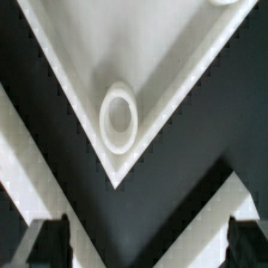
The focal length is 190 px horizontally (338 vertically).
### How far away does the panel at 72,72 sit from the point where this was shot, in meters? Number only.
0.167

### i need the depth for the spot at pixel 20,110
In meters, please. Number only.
0.181

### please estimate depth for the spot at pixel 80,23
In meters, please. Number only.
0.170

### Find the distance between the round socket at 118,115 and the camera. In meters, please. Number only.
0.186

